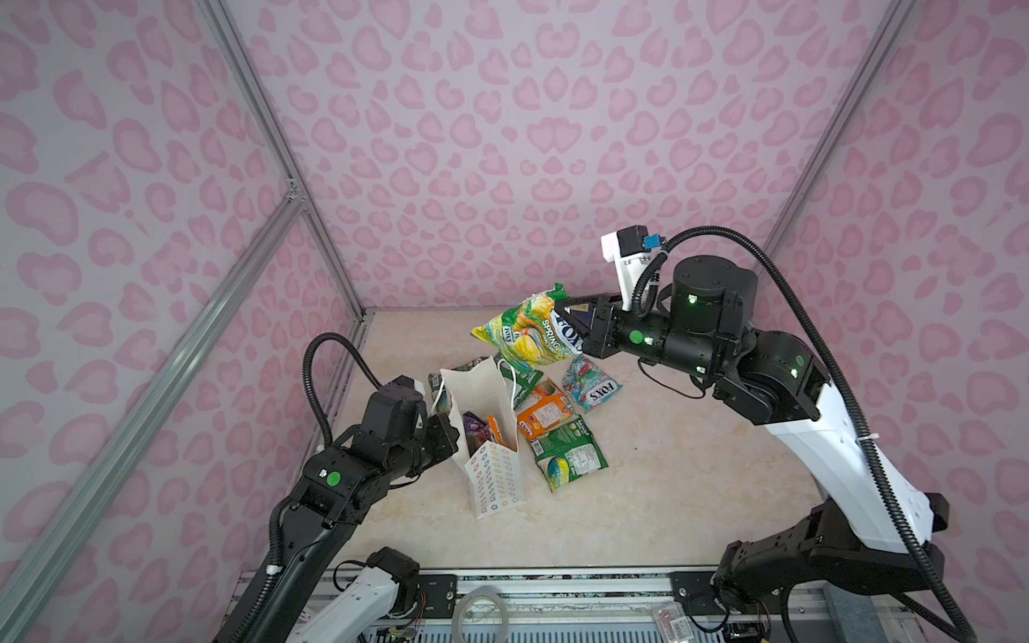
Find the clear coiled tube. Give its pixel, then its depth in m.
(491, 593), 0.708 m
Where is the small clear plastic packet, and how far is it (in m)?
(671, 622), 0.701 m
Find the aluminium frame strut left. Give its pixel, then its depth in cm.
(289, 201), 90.2 cm
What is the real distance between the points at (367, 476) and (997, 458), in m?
0.904
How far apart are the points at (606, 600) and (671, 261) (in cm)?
86.1
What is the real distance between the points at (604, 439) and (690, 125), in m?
0.732
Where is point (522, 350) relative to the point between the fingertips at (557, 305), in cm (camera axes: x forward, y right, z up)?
4.4, -4.6, -6.1
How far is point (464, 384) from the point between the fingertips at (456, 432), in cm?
10.8
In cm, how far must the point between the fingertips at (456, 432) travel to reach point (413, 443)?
15.0
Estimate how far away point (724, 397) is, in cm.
39.4
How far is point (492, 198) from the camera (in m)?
0.998
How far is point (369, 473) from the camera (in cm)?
44.8
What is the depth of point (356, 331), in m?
1.217
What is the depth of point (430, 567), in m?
0.793
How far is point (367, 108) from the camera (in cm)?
84.0
